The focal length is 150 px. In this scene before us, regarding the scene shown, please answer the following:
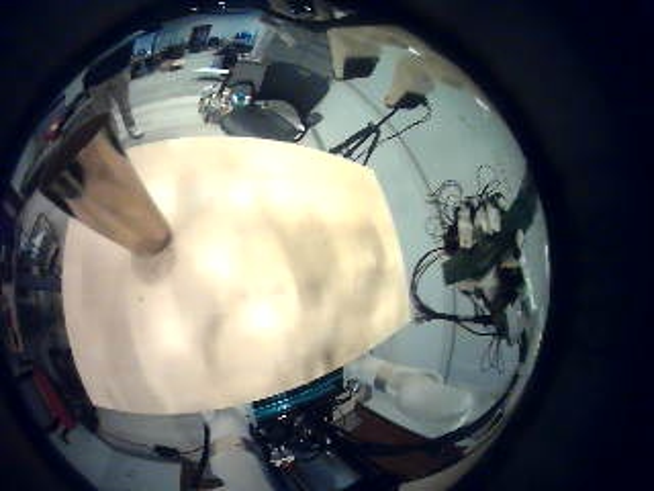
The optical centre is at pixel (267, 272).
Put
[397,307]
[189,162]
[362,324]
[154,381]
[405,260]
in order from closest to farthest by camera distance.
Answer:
[154,381], [189,162], [362,324], [397,307], [405,260]

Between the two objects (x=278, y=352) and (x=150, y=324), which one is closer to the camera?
(x=150, y=324)

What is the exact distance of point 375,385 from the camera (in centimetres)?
33.2

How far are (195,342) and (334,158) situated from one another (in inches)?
31.37

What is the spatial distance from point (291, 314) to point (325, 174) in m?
0.50

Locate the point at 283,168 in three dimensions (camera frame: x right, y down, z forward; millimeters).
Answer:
(42, -326, 423)

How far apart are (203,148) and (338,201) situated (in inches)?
18.44

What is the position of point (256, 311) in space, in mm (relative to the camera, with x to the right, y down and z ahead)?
(-30, 90, 341)

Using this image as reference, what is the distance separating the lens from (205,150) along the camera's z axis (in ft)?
1.16

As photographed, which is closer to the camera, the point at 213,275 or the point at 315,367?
the point at 213,275

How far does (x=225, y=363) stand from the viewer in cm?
30.3

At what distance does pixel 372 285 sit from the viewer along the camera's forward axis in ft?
1.55

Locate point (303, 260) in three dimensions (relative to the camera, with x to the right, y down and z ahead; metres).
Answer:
(0.089, -0.030, 0.396)

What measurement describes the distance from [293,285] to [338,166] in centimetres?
53.4

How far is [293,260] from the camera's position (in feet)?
1.27

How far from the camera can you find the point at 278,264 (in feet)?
1.22

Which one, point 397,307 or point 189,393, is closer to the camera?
point 189,393

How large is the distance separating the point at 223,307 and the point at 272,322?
0.387ft

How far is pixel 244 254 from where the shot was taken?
35.0 centimetres

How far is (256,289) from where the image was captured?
1.141ft

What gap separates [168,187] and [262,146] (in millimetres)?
324

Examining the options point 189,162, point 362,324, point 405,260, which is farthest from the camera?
point 405,260

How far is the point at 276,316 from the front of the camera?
13.93 inches
